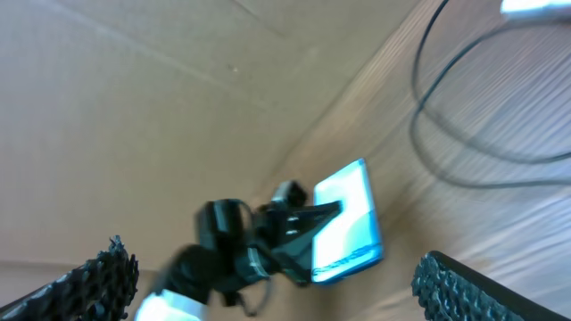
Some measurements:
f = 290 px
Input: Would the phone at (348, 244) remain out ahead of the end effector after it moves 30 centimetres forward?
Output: no
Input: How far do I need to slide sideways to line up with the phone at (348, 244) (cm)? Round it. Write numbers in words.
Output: six centimetres right
